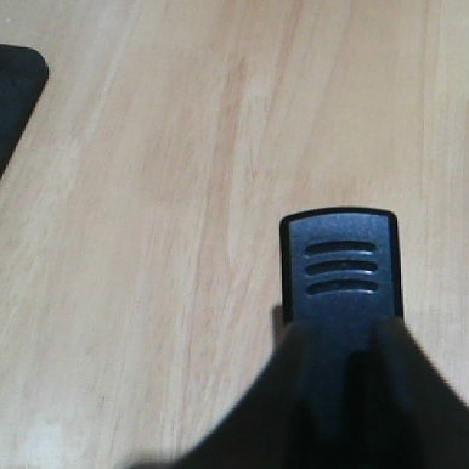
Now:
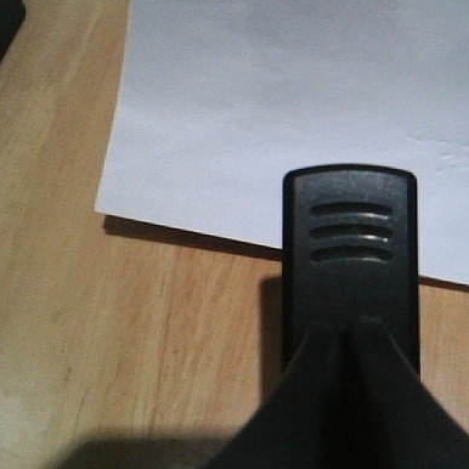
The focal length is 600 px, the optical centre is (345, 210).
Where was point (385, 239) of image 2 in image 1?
[371, 272]
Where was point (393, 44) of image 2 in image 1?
[385, 79]
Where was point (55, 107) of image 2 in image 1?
[80, 157]
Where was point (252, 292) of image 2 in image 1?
[264, 318]
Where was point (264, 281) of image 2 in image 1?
[275, 307]
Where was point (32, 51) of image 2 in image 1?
[57, 107]
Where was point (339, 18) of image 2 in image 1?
[335, 58]
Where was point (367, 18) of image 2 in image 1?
[361, 57]
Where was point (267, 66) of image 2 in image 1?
[271, 107]
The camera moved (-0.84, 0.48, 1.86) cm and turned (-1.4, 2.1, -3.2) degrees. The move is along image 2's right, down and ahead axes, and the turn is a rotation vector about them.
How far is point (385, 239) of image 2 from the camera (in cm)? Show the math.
In image 1: (371, 272)
Lens distortion: small
With the camera's turn undone = (371, 272) rotated by (1.4, -2.1, 3.2) degrees = (346, 258)
Parallax in x = 346 - 385 = -39 px
Pixels from centre = 346 - 345 = 1 px
Depth = (focal length * move right - pixels from centre * move ahead) / parallax = (600 * (-0.84) - 1 * 1.86) / (-39) = (-504 - 1.86) / (-39) = -505.86 / (-39) = 13.0 cm
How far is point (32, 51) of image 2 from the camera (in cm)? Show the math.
In image 1: (57, 107)
Lens distortion: small
With the camera's turn undone = (57, 107) rotated by (1.4, -2.1, 3.2) degrees = (35, 73)
Parallax in y = 73 - 51 = 22 px
Pixels from centre = 73 - 210 = -137 px
Depth = (focal length * move down - pixels from centre * move ahead) / parallax = (600 * 0.48 - (-137) * 1.86) / 22 = (288 - (-254.82)) / 22 = 542.82 / 22 = 24.7 cm
